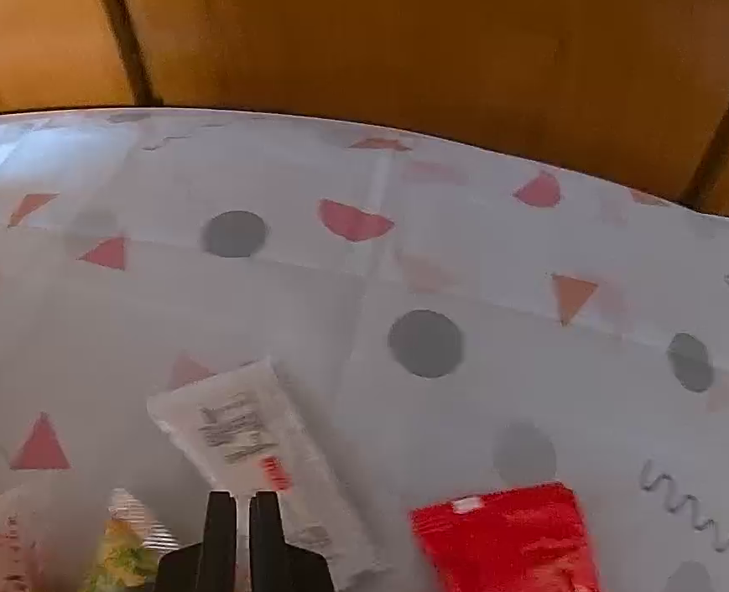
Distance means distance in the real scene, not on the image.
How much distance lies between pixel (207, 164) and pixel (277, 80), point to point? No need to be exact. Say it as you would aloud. Seventy-five millimetres
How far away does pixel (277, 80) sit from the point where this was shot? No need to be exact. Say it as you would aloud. Two hundred ninety millimetres
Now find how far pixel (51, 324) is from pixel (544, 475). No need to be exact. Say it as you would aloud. Two hundred thirteen millimetres
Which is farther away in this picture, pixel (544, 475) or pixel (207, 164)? Pixel (207, 164)
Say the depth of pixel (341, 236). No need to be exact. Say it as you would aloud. Two hundred thirty-four millimetres
